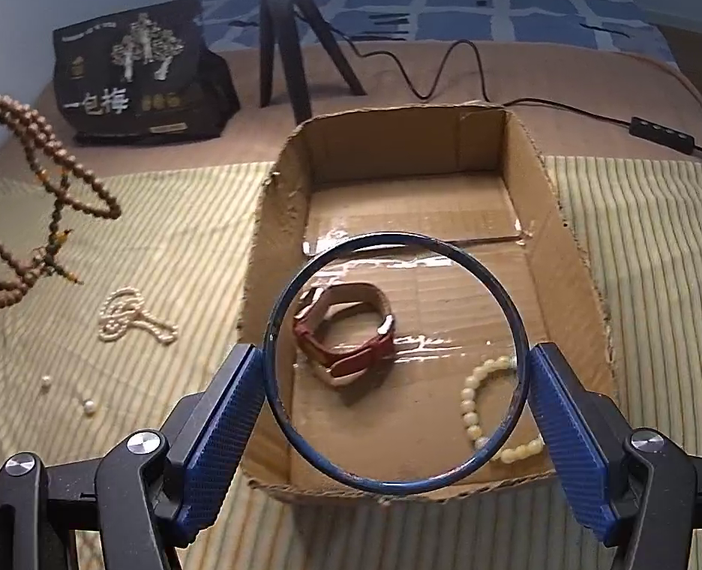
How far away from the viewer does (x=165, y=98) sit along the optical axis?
0.43 metres

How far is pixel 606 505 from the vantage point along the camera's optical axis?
6.3cm

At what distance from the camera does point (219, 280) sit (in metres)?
0.34

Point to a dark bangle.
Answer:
(286,301)

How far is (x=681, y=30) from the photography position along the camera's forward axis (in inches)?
46.92

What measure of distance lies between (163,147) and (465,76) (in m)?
0.35

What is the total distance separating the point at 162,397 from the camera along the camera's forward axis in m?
0.28

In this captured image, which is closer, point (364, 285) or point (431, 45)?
point (364, 285)

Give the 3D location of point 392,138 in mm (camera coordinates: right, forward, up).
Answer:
(31, 341, 112)

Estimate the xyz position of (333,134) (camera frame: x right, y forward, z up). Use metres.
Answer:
(-0.015, 0.340, 0.114)

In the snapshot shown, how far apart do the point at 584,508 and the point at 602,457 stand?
1.2 centimetres

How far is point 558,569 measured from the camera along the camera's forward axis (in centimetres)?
18.6

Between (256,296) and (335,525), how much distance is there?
132 mm

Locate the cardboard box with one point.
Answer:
(578, 256)

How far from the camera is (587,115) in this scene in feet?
1.30

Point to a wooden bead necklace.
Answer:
[23,188]

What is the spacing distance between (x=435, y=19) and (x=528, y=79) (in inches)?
9.71

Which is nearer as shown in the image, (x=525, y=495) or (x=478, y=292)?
(x=525, y=495)

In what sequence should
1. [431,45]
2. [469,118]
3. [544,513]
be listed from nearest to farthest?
[544,513]
[469,118]
[431,45]

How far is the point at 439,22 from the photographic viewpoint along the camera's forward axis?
0.60 meters

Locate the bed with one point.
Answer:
[668,256]
